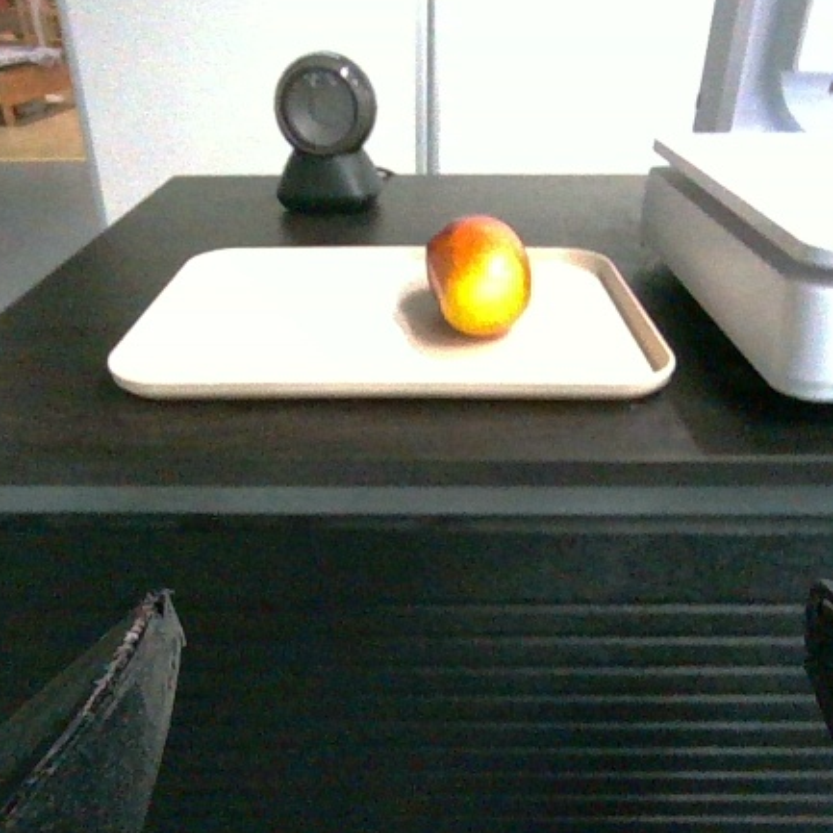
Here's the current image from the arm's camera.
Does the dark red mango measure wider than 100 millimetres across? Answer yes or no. No.
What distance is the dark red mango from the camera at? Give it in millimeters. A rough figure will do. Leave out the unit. 439
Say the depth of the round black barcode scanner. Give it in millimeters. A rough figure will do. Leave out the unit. 707
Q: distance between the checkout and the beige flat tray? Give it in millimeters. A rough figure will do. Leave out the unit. 145
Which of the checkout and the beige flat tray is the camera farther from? beige flat tray
